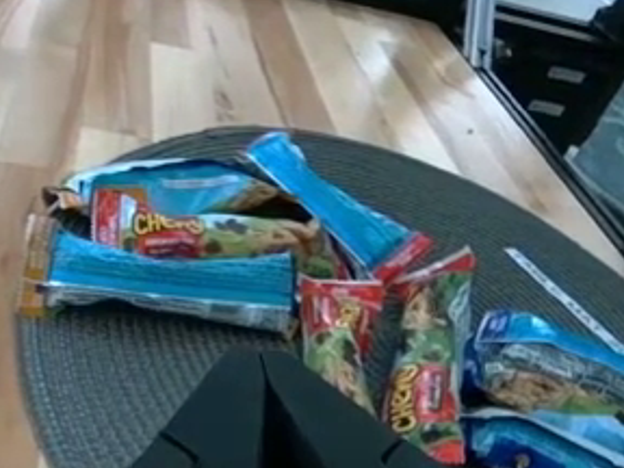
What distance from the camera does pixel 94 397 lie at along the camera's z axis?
0.26 m

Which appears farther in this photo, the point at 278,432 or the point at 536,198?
the point at 536,198

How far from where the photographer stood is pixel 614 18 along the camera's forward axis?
0.89 metres

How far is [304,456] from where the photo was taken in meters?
0.07

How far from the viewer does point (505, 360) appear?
334 mm

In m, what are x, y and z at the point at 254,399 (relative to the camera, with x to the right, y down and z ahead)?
(-0.007, 0.020, 0.083)

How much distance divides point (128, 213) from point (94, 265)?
0.04 metres

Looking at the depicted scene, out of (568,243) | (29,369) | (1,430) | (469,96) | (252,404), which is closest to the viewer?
(252,404)

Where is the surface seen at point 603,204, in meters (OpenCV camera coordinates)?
(0.207, -0.020, 0.546)

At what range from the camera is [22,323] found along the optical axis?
0.896ft

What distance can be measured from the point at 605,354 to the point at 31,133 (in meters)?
0.32

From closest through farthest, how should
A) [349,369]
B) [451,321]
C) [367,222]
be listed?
[349,369], [451,321], [367,222]

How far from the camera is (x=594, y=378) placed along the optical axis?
337mm

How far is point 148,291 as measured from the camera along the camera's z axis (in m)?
0.28

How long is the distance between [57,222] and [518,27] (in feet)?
2.15

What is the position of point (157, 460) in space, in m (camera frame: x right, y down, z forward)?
(-0.015, 0.022, 0.066)

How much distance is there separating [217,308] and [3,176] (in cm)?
14.2

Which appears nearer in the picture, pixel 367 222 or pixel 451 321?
pixel 451 321

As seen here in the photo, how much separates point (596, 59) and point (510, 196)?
1.458 ft

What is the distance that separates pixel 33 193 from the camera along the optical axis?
342mm

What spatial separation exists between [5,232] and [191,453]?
11.00 inches

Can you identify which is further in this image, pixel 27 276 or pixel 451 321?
pixel 451 321

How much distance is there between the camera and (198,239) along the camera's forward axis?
314 mm
